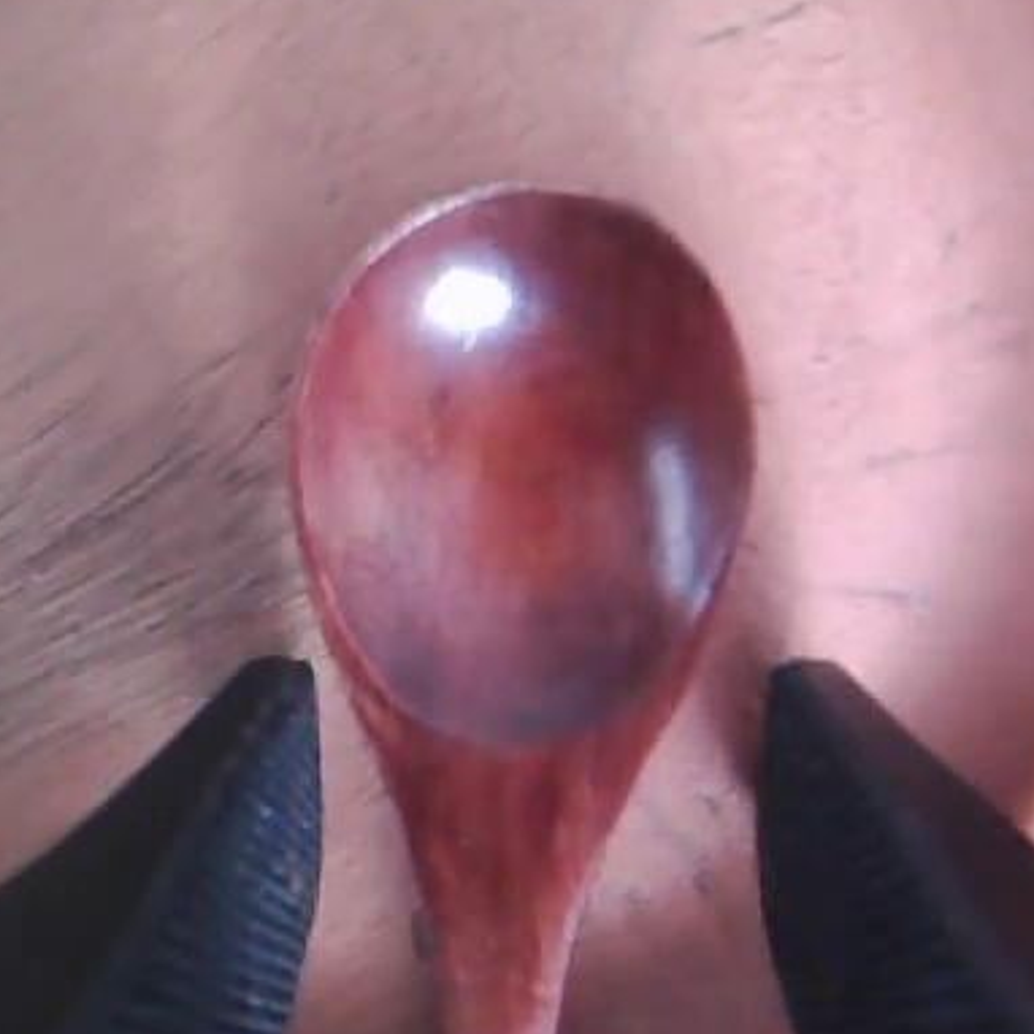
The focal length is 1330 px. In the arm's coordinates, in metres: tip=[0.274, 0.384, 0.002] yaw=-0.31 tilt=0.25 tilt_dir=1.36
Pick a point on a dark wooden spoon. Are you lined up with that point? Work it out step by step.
Dark wooden spoon: pixel (521, 469)
Where the gripper would land: (553, 760)
Error right in the image: about -0.003 m
Error up in the image: about 0.027 m
Image right, in the arm's axes = (cos(yaw), sin(yaw)) = (cos(-0.31), sin(-0.31)) = (0.952, -0.305)
Image up, in the arm's axes = (-sin(yaw), cos(yaw)) = (0.305, 0.952)
Move = error right * image right + error up * image up = -0.003 * (0.952, -0.305) + 0.027 * (0.305, 0.952) = (0.005, 0.027) m
New position = tip + move = (0.274, 0.384) + (0.005, 0.027) = (0.279, 0.411) m
Length of the move = sqrt(0.005^2 + 0.027^2) = 0.027 m
Lined up (within 0.02 m)? 0.027 >= 0.02, so no
